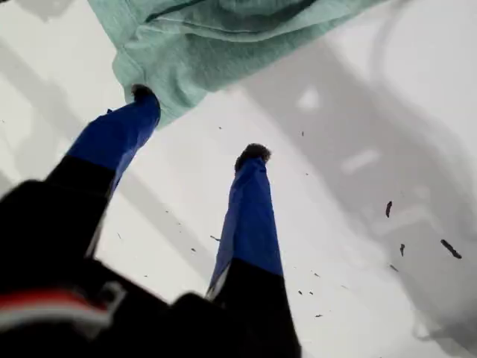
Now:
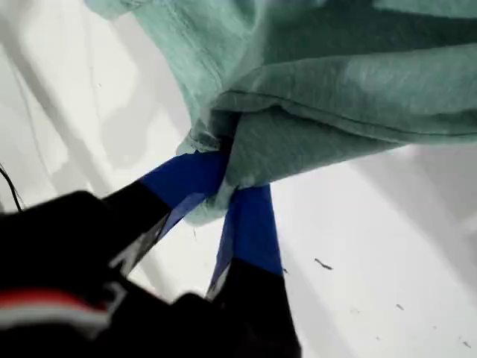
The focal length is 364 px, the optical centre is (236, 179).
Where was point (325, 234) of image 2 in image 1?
[204, 205]
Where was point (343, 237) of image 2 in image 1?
[216, 204]
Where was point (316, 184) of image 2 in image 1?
[186, 169]
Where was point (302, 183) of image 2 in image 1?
[177, 170]
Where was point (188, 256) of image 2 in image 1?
[115, 250]
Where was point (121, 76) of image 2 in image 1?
[19, 108]
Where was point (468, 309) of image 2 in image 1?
[303, 236]
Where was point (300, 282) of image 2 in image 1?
[201, 247]
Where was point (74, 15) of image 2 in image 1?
out of view
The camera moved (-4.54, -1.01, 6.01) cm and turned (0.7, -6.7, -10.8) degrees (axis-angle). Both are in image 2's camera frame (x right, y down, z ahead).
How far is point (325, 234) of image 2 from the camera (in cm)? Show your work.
Match in image 1: (204, 205)
Lens distortion: small
Without the rotation = (204, 205) rotated by (-0.7, 6.7, 10.8) degrees = (242, 207)
Parallax in x = 242 − 325 = -83 px
Pixels from centre = 242 − 236 = 6 px
Depth = (focal length × move right − pixels from centre × move ahead) ÷ parallax = (364 × (-4.54) − 6 × 6.01) ÷ (-83) = (-1652.56 − 36.06) ÷ (-83) = -1688.62 ÷ (-83) = 20.3 cm
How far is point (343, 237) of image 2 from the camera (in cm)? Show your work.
Match in image 1: (216, 204)
Lens distortion: small
Without the rotation = (216, 204) rotated by (-0.7, 6.7, 10.8) degrees = (254, 208)
Parallax in x = 254 − 343 = -89 px
Pixels from centre = 254 − 236 = 18 px
Depth = (focal length × move right − pixels from centre × move ahead) ÷ parallax = (364 × (-4.54) − 18 × 6.01) ÷ (-89) = (-1652.56 − 108.18) ÷ (-89) = -1760.74 ÷ (-89) = 19.8 cm
